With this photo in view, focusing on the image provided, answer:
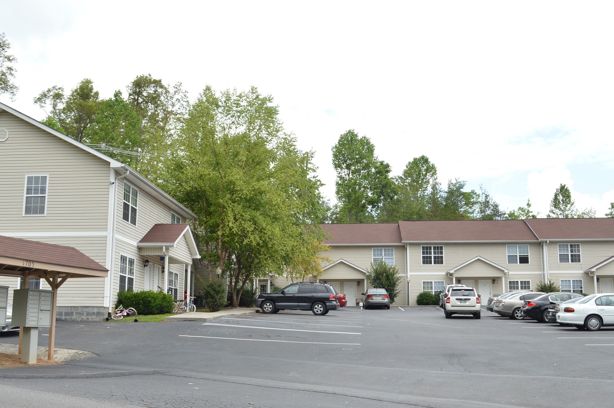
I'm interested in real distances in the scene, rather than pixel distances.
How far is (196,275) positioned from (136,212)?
12.4m

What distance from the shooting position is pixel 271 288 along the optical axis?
5027 centimetres

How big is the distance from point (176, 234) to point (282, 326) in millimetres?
7905

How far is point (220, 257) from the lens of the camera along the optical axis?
34289mm

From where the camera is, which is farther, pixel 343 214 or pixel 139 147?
pixel 343 214

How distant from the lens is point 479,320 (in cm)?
2903

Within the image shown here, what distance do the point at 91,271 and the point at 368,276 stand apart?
1404 inches

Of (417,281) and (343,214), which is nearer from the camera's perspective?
(417,281)

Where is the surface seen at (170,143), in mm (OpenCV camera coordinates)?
(-8222, -3628, 35961)

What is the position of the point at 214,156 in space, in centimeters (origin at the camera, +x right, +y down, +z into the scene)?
(-540, -277, 3474)

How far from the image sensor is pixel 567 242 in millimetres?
47690

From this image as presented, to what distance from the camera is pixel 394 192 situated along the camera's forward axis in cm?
7507

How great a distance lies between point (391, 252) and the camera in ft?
164

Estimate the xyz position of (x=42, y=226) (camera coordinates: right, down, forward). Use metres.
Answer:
(-10.73, 0.93, 24.27)

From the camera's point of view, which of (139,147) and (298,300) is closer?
(298,300)

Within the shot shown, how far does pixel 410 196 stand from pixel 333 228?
23842 millimetres

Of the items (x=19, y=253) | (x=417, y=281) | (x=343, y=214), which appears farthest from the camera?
(x=343, y=214)

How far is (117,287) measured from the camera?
24117mm

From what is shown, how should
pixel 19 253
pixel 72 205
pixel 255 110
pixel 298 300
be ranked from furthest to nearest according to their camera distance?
pixel 255 110 > pixel 298 300 > pixel 72 205 > pixel 19 253

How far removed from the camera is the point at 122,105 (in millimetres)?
49529

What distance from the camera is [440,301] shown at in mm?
44917

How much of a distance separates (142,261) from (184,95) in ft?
103

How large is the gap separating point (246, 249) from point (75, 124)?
26.1 meters
